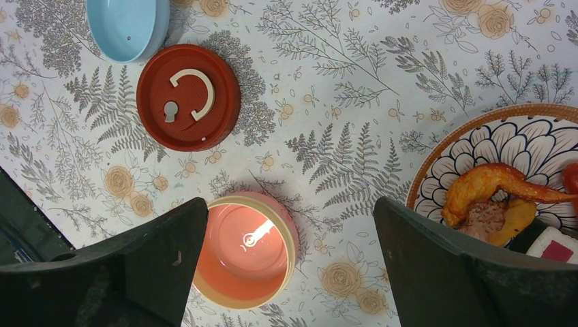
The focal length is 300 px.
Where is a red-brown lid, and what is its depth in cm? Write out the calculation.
Pixel: (187, 80)
Endpoints: (188, 44), (188, 150)
Span in pixels = 150 - 44 = 106 px
Physical span ≈ 11.2 cm
Distance = focal length · physical span / span in pixels = 300 · 11.2 / 106 = 31.7 cm
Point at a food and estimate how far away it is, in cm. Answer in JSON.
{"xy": [492, 177], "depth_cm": 26.4}
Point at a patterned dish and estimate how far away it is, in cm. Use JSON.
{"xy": [523, 136], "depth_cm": 26.7}
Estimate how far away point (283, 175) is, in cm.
32.5
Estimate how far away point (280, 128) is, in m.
0.320
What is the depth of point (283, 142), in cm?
32.1
